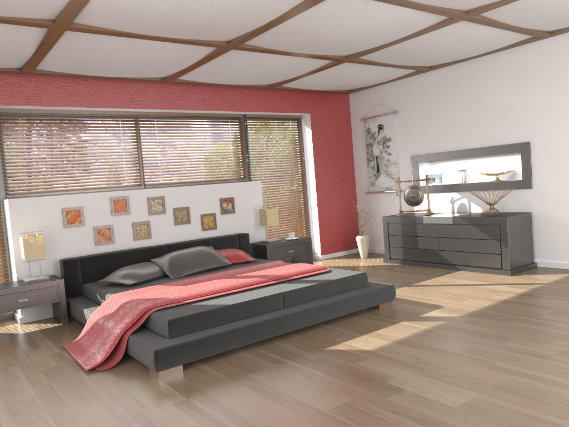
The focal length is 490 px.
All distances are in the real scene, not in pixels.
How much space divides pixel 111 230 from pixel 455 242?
380 centimetres

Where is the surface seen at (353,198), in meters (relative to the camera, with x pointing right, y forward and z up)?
(1.05, 7.51, 0.22)

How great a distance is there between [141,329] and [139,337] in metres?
0.21

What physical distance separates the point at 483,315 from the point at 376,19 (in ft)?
7.97

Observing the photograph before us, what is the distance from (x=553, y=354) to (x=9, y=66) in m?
4.86

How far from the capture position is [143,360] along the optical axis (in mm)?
3130

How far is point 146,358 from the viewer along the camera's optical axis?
3068 mm

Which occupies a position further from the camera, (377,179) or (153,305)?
(377,179)

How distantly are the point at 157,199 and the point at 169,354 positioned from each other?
2.81 meters

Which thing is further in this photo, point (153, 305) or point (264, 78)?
point (264, 78)

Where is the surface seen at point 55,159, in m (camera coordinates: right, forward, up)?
(-2.41, 5.19, 0.57)

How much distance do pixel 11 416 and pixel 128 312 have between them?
3.35 ft

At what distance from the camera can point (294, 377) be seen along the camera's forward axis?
2.86 meters

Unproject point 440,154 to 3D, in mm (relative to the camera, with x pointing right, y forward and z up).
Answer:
(1979, 6257, 744)

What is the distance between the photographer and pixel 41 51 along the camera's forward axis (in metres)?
4.03

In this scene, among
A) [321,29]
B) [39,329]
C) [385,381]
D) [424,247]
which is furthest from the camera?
[424,247]

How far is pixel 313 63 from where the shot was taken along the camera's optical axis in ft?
17.0

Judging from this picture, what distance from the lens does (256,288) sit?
3.95 metres

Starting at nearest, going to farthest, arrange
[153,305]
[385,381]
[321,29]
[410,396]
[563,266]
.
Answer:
[410,396] < [385,381] < [153,305] < [321,29] < [563,266]

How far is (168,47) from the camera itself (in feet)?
13.7

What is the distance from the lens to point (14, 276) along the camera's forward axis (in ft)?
15.9

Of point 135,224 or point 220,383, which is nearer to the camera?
point 220,383

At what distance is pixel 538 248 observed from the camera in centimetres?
539
